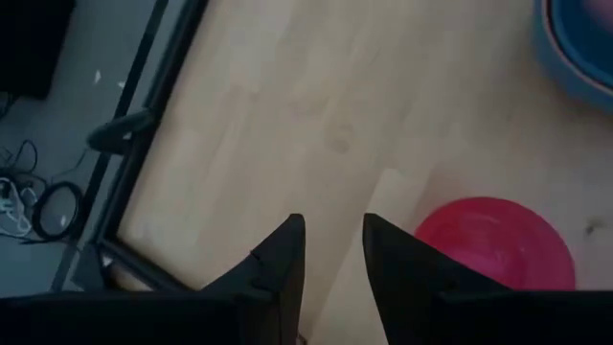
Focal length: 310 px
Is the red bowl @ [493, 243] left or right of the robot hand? right
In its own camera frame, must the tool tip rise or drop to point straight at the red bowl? down
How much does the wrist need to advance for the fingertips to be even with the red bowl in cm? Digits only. 14.7
